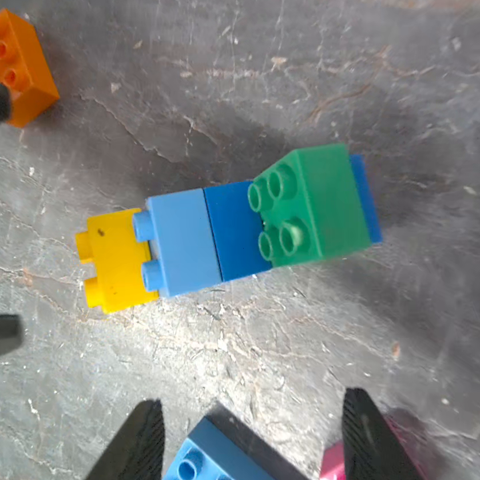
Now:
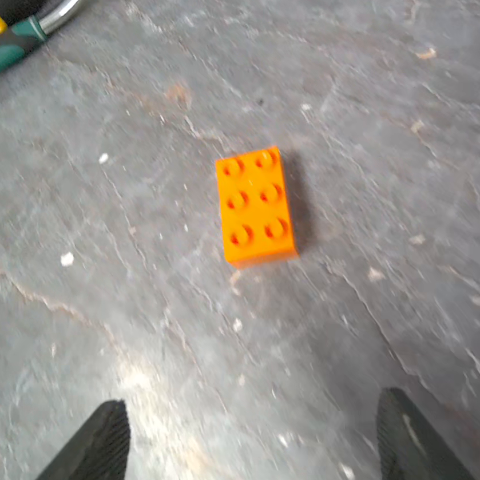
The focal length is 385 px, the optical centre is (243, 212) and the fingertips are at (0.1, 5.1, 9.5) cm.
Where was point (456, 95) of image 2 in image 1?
out of view
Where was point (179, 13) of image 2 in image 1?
out of view
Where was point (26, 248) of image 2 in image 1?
out of view
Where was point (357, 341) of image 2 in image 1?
[111, 144]
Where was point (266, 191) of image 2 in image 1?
out of view
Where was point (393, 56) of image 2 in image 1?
out of view
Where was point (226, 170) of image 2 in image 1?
out of view
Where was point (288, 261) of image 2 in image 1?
[54, 105]
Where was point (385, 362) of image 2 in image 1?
[132, 150]
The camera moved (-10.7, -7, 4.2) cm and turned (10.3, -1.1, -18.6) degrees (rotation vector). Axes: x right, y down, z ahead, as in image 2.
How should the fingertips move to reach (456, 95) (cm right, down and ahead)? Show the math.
Match in image 1: out of view, so can't triangulate
Depth ≈ 18.9 cm
Right of the camera ≈ 10.5 cm
Down from the camera ≈ -5.4 cm
Offset = (right, down, depth) - fingertips = (10.5, -5.4, 18.9) - (0.1, 5.1, 9.5) = (10.4, -10.5, 9.4) cm
If I closed now, would that point be between the fingertips? no
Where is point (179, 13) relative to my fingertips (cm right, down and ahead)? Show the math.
Match in image 1: out of view, so can't triangulate
Depth ≈ 25.4 cm
Right of the camera ≈ -4.2 cm
Down from the camera ≈ -12.2 cm
Offset = (right, down, depth) - fingertips = (-4.2, -12.2, 25.4) - (0.1, 5.1, 9.5) = (-4.3, -17.3, 15.9) cm
If I closed now, would that point be between the fingertips? no
